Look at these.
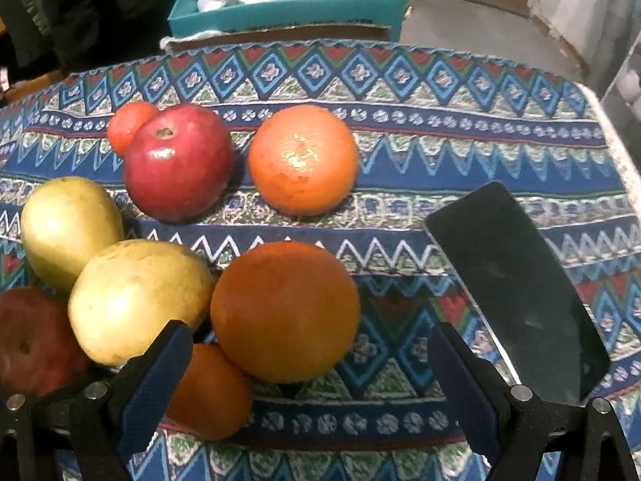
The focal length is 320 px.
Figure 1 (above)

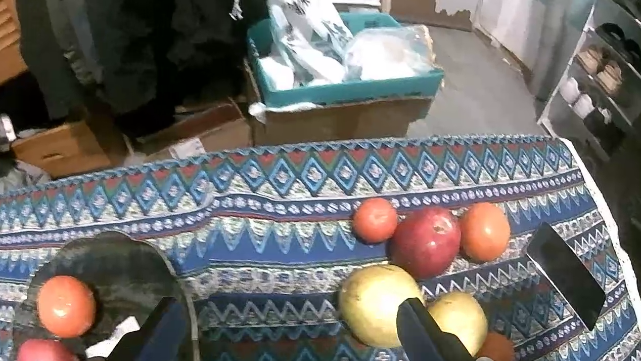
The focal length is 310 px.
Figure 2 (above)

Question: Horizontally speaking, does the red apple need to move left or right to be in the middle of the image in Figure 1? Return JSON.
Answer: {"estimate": "right"}

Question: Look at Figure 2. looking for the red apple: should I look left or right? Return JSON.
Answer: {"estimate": "right"}

